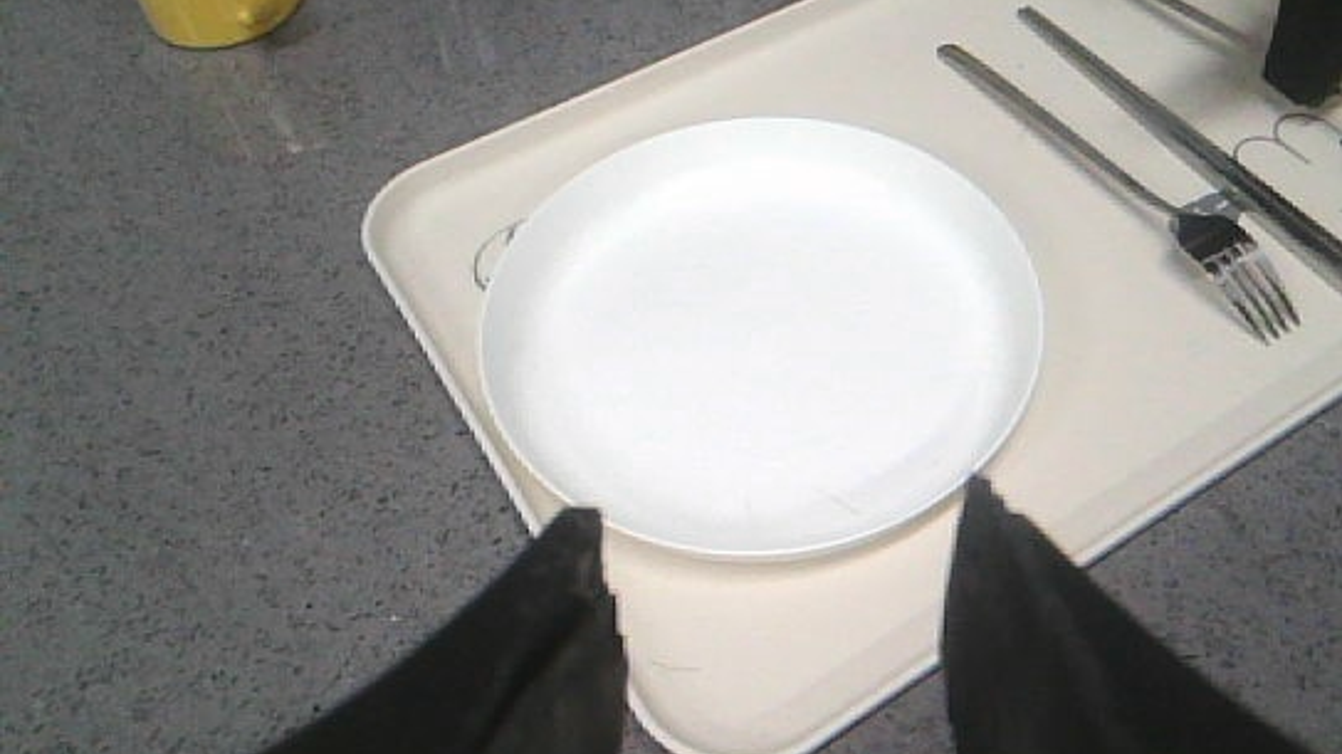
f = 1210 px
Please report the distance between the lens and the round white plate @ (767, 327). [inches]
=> 16.2 inches
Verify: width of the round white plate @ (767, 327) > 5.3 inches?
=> yes
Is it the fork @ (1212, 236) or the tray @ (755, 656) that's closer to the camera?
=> the tray
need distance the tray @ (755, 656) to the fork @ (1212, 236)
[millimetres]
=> 209 millimetres
